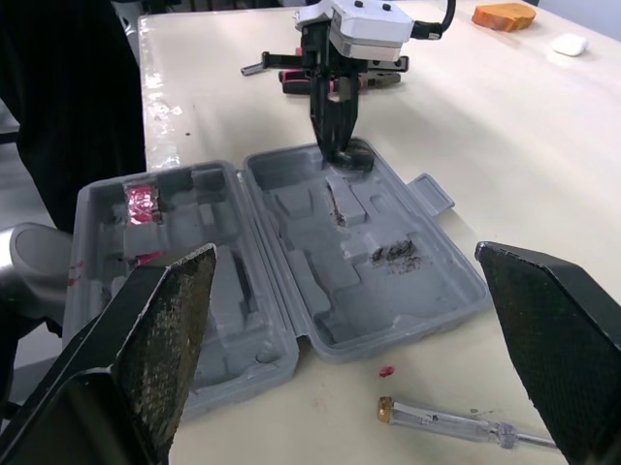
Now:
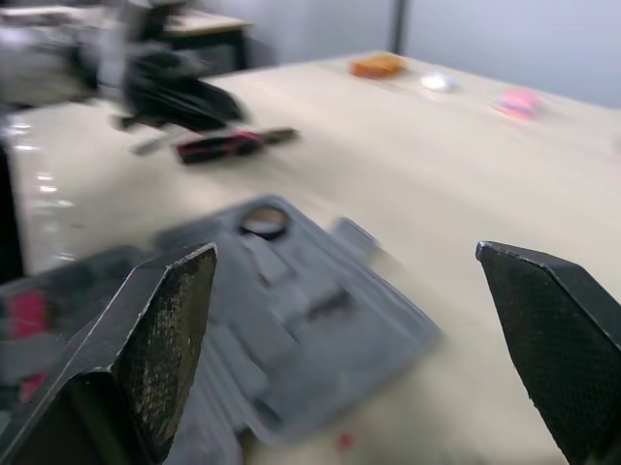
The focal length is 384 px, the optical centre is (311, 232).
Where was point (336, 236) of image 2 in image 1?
[413, 190]
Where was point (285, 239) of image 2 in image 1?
[365, 183]
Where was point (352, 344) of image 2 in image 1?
[409, 292]
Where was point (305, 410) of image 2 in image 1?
[356, 336]
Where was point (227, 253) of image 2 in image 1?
[310, 184]
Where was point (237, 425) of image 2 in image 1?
[299, 333]
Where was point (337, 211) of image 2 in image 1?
[421, 166]
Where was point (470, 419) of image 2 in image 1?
[502, 383]
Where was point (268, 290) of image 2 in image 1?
[341, 226]
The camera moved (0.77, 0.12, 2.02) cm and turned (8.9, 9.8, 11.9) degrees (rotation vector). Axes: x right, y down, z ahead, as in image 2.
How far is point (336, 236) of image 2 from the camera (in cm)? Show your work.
Same point in image 1: (413, 190)
Lens distortion: small
Without the rotation = (413, 190) rotated by (-8.9, -9.8, -11.9) degrees = (341, 237)
Disparity in x = 341 − 336 = 5 px, too small to triangulate
Estimated depth ≈ 30.0 cm
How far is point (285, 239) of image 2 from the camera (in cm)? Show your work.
Same point in image 1: (365, 183)
Lens distortion: small
Without the rotation = (365, 183) rotated by (-8.9, -9.8, -11.9) degrees = (294, 240)
Disparity in x = 294 − 285 = 9 px, too small to triangulate
Estimated depth ≈ 30.7 cm
